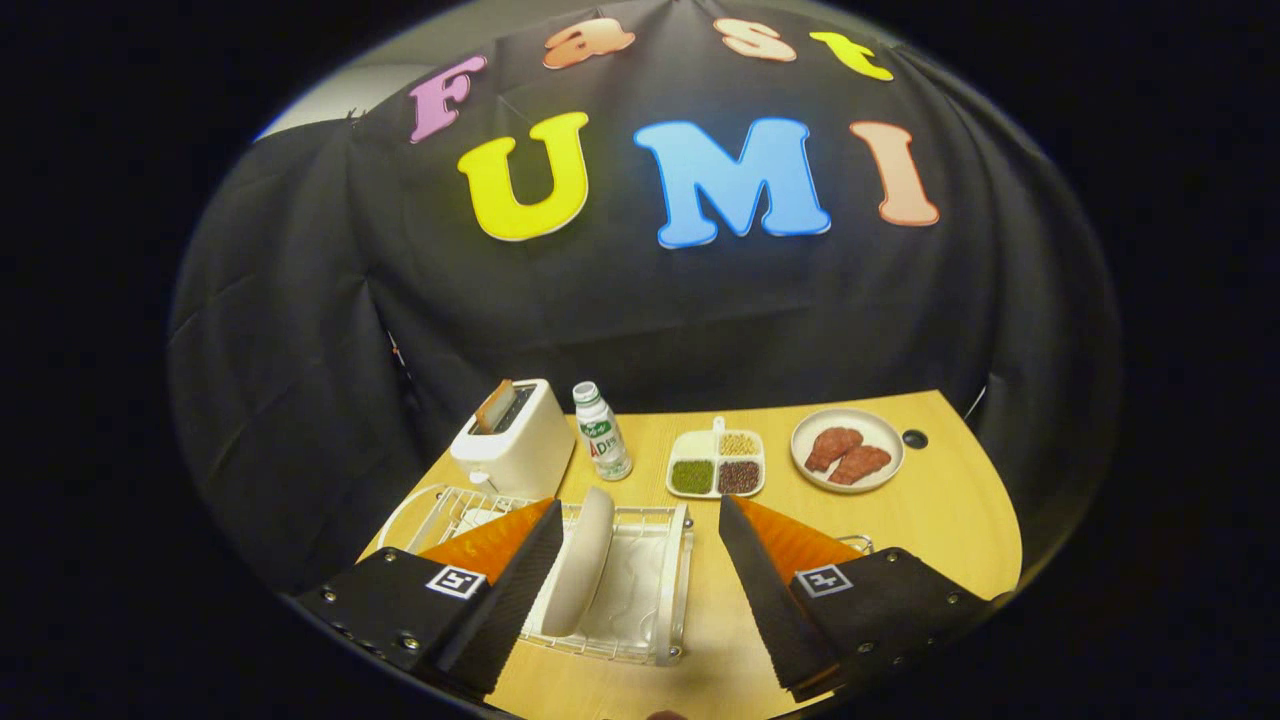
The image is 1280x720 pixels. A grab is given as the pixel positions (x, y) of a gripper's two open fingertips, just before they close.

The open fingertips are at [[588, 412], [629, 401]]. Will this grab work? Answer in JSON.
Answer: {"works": false, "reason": "finger_hits_object"}

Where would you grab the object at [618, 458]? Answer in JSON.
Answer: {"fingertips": [[572, 414], [612, 402]]}

